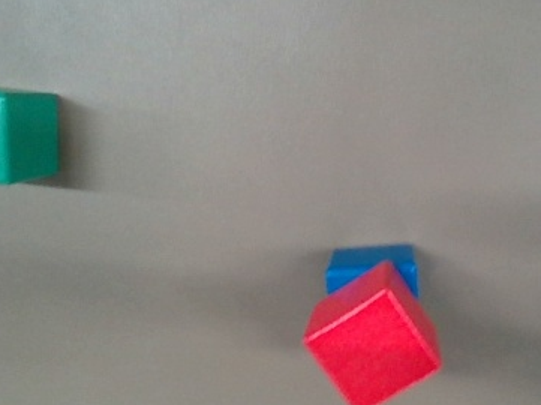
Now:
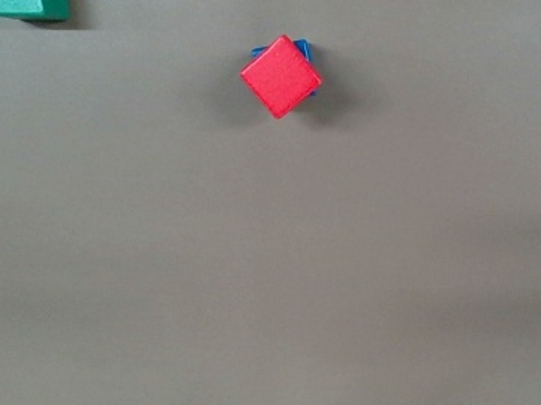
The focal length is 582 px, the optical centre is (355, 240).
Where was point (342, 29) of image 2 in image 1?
[469, 230]
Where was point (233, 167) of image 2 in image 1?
[277, 402]
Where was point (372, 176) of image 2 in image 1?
out of view
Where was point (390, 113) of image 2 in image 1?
[524, 356]
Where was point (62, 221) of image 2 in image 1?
out of view
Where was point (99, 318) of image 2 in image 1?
out of view
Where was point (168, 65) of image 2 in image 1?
[198, 253]
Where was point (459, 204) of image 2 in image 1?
out of view
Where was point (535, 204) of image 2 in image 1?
out of view
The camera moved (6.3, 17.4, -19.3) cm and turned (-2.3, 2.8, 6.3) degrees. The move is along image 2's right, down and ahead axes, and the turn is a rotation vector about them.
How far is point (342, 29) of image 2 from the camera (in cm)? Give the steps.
Match in image 1: (469, 230)
Lens distortion: small
With the camera's turn undone = (469, 230) rotated by (2.3, -2.8, -6.3) degrees = (437, 196)
Shift in y = 196 - 29 = 167 px
Pixels from centre = 196 - 240 = -44 px
Depth = (focal length * move down - pixels from centre * move ahead) / shift = (582 * 17.4 - (-44) * (-19.3)) / 167 = (10126.8 - 849.2) / 167 = 9277.6 / 167 = 55.6 cm
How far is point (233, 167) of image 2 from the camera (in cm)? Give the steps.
Match in image 1: (277, 402)
Lens distortion: small
With the camera's turn undone = (277, 402) rotated by (2.3, -2.8, -6.3) degrees = (266, 387)
Shift in y = 387 - 167 = 220 px
Pixels from centre = 387 - 240 = 147 px
Depth = (focal length * move down - pixels from centre * move ahead) / shift = (582 * 17.4 - 147 * (-19.3)) / 220 = (10126.8 - (-2837.1)) / 220 = 12963.9 / 220 = 58.9 cm
